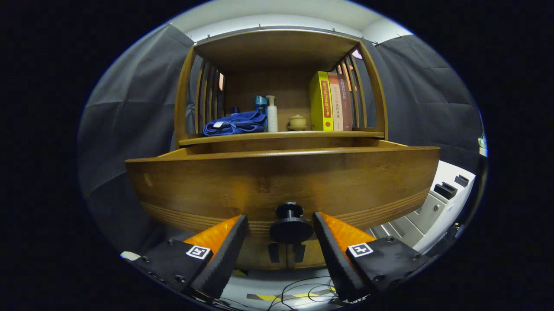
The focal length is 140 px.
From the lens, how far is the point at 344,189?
0.14 metres

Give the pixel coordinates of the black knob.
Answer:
[290, 222]

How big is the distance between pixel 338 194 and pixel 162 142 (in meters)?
1.09

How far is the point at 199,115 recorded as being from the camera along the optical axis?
424 mm

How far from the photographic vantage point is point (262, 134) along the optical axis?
314 mm

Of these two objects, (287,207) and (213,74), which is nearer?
(287,207)

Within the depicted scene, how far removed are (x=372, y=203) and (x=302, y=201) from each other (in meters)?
0.09

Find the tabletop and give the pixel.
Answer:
(281, 137)

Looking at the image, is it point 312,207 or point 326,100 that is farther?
point 326,100

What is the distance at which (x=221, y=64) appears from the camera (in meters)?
0.46

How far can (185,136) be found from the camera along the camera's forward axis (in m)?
0.35

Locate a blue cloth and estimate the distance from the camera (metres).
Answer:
(236, 123), 0.404 metres

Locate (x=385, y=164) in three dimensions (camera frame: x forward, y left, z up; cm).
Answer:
(12.8, -11.7, -0.4)

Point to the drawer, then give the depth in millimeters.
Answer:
[281,181], 131 millimeters

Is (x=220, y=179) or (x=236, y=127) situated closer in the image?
(x=220, y=179)

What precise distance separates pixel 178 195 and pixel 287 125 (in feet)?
1.97

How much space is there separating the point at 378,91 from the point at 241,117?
441 mm

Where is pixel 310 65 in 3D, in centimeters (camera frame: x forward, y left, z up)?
(53.3, -14.5, 53.8)

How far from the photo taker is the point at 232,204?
0.453 feet

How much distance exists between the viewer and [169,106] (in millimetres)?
722

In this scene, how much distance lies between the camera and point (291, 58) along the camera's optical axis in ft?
1.51
